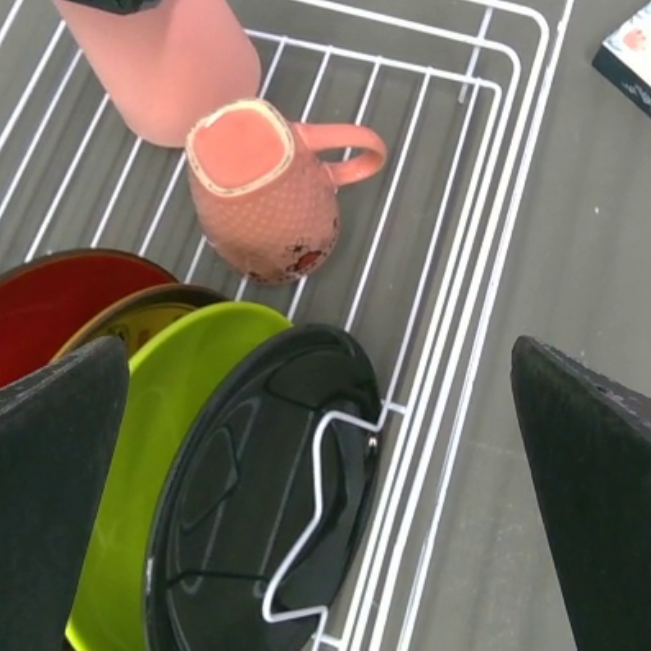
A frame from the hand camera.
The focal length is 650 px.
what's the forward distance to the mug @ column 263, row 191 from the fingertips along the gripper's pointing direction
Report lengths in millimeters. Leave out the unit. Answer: 111
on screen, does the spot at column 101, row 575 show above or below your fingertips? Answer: below
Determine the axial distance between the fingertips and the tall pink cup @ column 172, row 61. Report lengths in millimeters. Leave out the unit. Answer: 189
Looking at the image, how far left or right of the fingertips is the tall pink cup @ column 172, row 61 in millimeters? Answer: left 72
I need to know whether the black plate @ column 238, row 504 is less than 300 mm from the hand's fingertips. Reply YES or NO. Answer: YES
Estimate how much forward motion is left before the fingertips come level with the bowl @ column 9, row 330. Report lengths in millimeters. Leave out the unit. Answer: 56
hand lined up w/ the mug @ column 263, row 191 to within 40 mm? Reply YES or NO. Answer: NO
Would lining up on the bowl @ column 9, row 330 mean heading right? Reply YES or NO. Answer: NO
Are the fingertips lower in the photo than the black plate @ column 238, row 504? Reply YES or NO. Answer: NO
